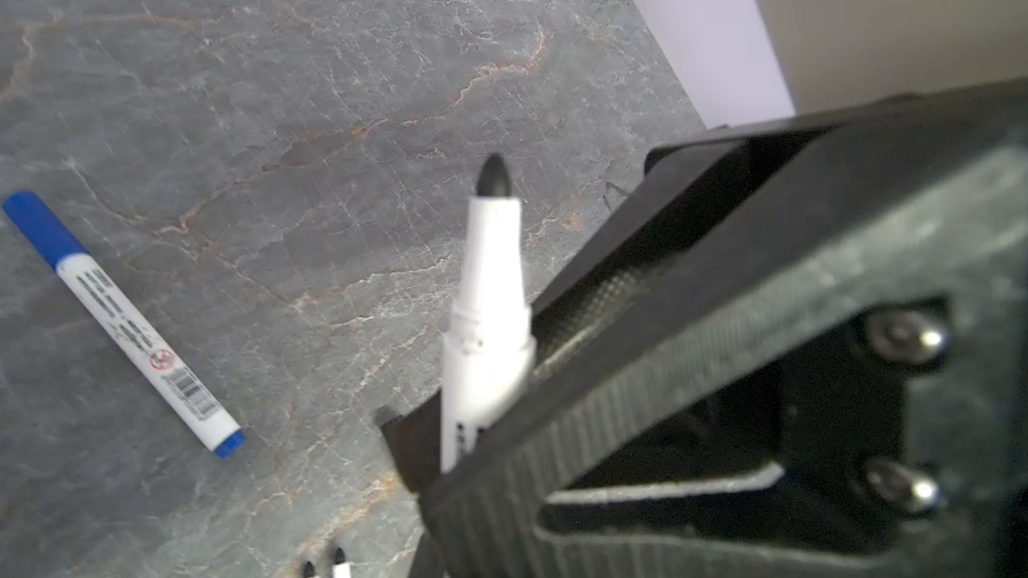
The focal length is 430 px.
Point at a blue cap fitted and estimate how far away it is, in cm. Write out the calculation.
Position in the image: (33, 217)
Edge pixels: (13, 194), (66, 256)
Size in pixels = sqrt((66 - 13)**2 + (256 - 194)**2) = 82 px
Actual size ~ 3.4 cm
Depth = focal length * actual size / size in pixels = 430 * 3.4 / 82 = 17.8 cm
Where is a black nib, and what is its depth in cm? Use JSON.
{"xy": [494, 175], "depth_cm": 5.9}
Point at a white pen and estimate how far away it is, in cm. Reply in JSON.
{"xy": [486, 340], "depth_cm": 5.9}
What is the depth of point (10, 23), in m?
0.21
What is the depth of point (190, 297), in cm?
20.9
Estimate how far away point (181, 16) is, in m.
0.26
